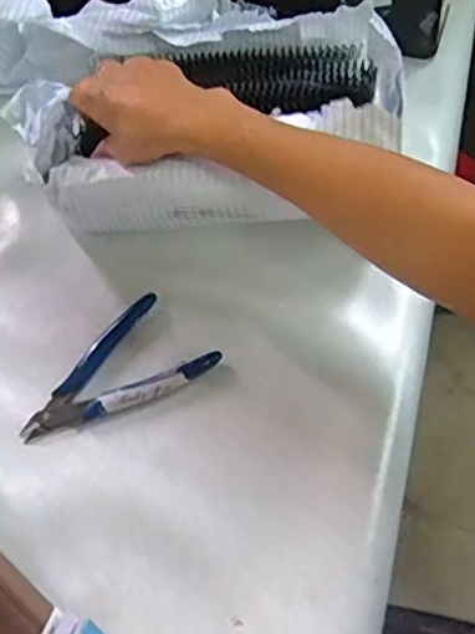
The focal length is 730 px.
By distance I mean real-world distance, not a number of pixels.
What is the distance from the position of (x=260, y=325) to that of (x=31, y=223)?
20.2 cm

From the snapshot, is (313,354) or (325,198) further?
(313,354)

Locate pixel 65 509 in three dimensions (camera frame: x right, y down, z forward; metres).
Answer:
(-0.098, 0.108, 0.431)

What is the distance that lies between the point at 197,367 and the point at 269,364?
0.154ft

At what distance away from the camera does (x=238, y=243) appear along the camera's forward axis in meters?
0.52

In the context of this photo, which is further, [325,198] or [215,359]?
[215,359]

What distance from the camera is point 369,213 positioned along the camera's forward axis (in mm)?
393

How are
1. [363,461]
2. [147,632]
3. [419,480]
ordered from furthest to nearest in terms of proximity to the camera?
[419,480] → [363,461] → [147,632]

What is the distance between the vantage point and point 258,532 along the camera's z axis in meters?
0.42

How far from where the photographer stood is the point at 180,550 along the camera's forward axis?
1.360 feet

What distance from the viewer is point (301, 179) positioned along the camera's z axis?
40.7 centimetres

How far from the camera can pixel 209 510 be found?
426 millimetres

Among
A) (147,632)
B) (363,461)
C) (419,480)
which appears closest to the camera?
(147,632)

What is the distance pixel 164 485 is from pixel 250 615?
0.09 metres

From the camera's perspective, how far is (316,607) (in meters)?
0.40

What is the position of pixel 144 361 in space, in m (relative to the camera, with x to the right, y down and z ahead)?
(-0.060, 0.028, 0.476)

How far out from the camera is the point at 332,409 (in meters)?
0.46

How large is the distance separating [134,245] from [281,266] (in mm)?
111

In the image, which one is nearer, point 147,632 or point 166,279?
point 147,632

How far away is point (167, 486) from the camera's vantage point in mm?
434

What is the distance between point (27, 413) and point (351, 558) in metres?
0.21

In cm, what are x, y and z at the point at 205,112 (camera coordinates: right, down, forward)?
(-1.9, -12.5, 43.3)
